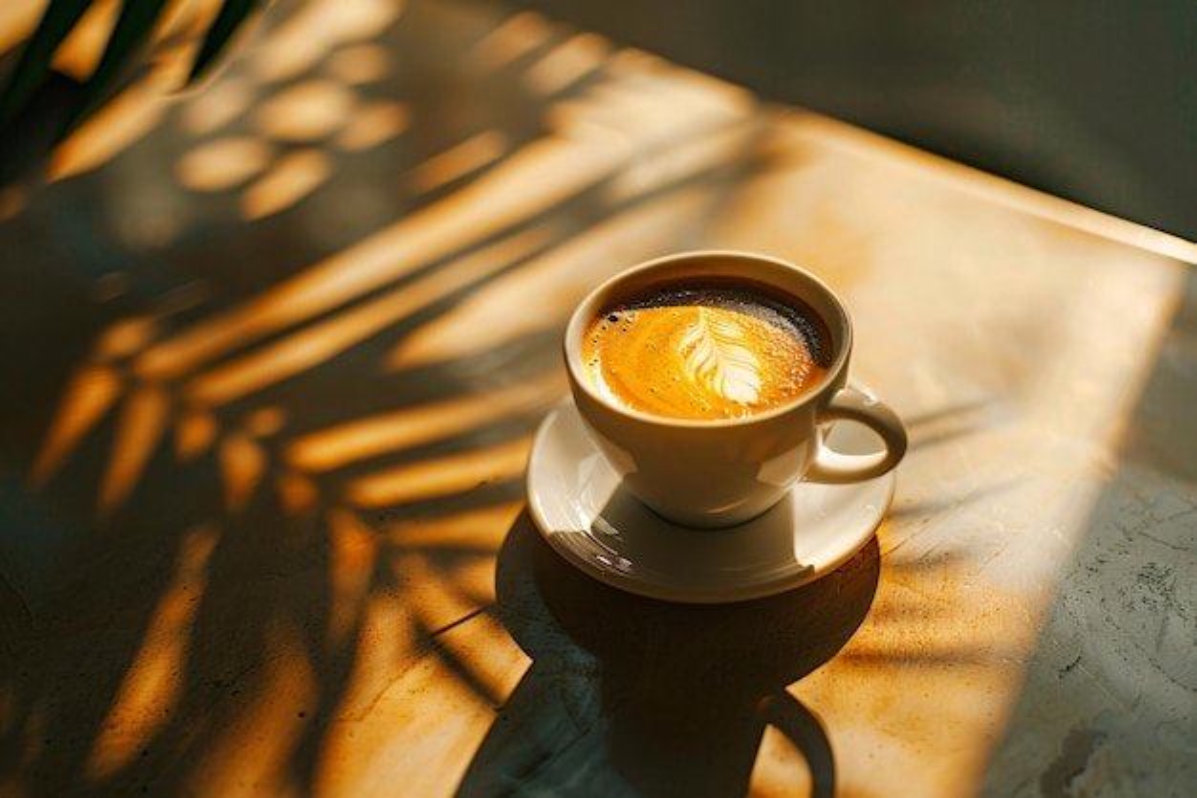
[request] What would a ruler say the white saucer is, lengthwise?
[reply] 125 mm
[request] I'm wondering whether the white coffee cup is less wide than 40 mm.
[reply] no
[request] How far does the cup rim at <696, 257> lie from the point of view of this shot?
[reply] 739 mm
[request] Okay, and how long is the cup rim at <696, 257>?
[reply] 106 mm
